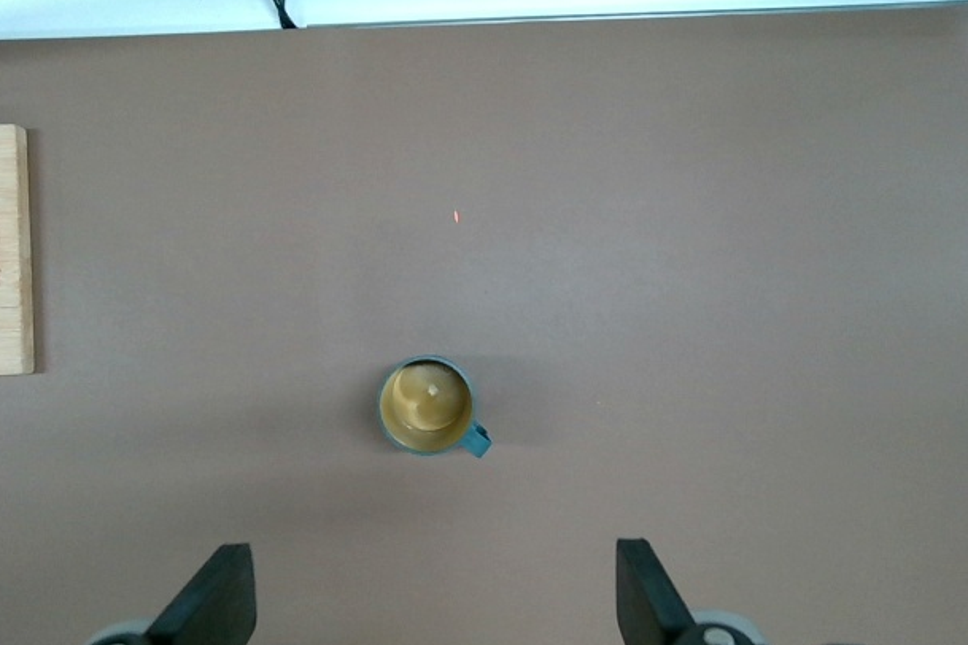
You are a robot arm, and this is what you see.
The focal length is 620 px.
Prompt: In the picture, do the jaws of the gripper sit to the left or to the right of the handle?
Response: left

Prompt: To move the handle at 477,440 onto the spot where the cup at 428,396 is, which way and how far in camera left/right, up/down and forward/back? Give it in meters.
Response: 0.048 m left / 0.030 m up / 0.075 m forward

